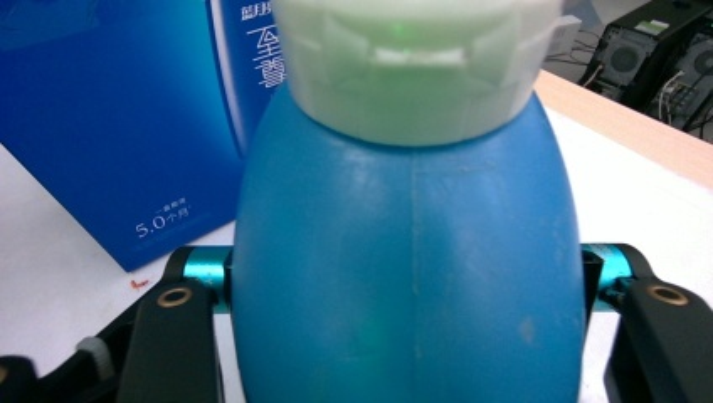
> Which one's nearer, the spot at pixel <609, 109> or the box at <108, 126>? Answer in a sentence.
Between the box at <108, 126> and the spot at pixel <609, 109>, the nearer to the camera turns out to be the box at <108, 126>.
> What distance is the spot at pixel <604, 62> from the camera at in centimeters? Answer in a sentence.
The camera sees the spot at pixel <604, 62> at a depth of 116.9 centimetres.
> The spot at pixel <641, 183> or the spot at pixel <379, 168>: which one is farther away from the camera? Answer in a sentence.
Between the spot at pixel <641, 183> and the spot at pixel <379, 168>, the greater distance from the camera belongs to the spot at pixel <641, 183>.
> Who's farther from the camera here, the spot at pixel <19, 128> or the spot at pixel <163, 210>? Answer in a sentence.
Of the spot at pixel <19, 128> and the spot at pixel <163, 210>, the one farther from the camera is the spot at pixel <163, 210>.
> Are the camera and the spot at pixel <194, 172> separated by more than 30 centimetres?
No
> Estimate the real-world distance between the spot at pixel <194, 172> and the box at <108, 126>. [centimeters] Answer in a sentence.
Taking depth into account, the spot at pixel <194, 172> and the box at <108, 126> are 5.1 centimetres apart.
